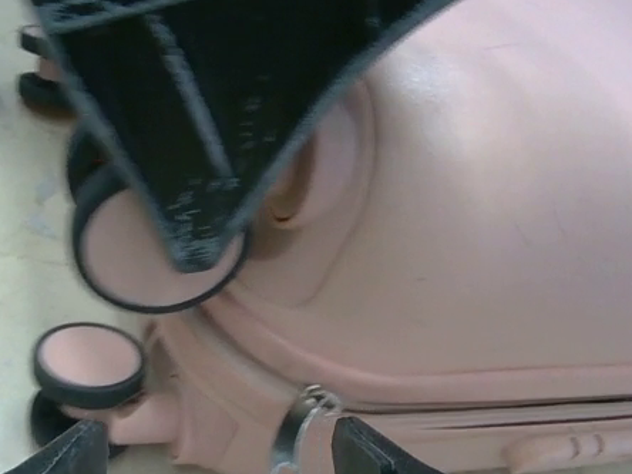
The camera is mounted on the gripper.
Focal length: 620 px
Query: Panning which way, right or left, would be sensible if you want the wheel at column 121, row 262 centred in the shot?
Result: left
Query: Which side of the silver zip slider, left or right, should a spoon go if it must sit between the silver zip slider and the wheel in the picture?
Result: left
